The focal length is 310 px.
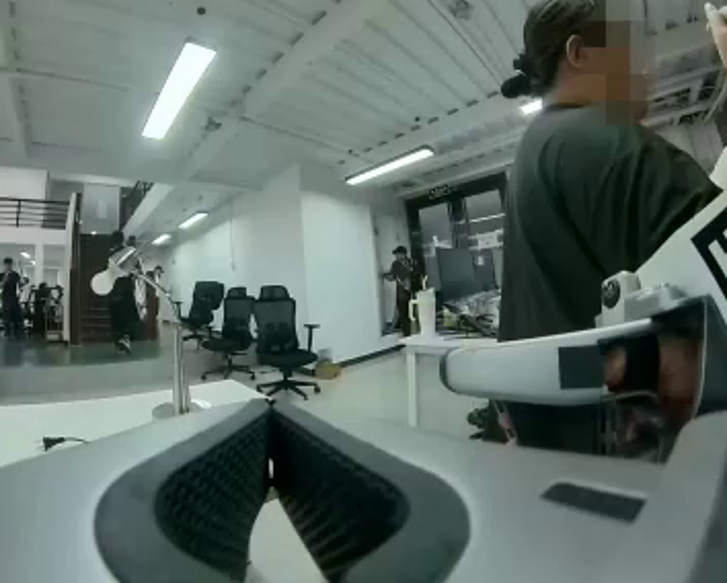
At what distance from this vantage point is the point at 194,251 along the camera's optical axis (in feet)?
16.17

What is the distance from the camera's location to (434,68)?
94.85 inches

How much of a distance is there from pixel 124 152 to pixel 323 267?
115.37 inches

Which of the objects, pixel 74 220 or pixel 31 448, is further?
pixel 74 220

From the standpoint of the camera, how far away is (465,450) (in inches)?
3.36

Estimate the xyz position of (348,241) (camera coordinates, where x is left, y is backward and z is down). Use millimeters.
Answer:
(201, -4383, -705)

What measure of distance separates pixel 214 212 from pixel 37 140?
9.909ft

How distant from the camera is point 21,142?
161.3cm

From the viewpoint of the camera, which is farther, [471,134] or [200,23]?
[471,134]

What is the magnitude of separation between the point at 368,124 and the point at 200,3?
2.23m

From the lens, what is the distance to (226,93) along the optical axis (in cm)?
221.6

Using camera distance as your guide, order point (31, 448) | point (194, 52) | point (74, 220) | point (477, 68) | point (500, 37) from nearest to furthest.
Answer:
point (31, 448) < point (194, 52) < point (500, 37) < point (477, 68) < point (74, 220)

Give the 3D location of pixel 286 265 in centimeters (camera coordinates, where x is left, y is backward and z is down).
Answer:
(98.8, -395.6, -32.9)

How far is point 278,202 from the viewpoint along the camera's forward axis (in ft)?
13.01

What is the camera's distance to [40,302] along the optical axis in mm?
3139

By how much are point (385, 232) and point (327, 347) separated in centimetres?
211.6

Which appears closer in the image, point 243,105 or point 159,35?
point 159,35

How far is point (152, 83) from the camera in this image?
179.5 centimetres

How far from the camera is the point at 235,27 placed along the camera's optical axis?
1533 mm

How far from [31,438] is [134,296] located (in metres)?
5.06

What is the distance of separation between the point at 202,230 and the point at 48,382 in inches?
137.54

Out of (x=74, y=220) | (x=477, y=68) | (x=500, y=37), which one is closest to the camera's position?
(x=500, y=37)

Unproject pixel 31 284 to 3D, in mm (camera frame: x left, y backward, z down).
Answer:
(5148, -3119, 55)
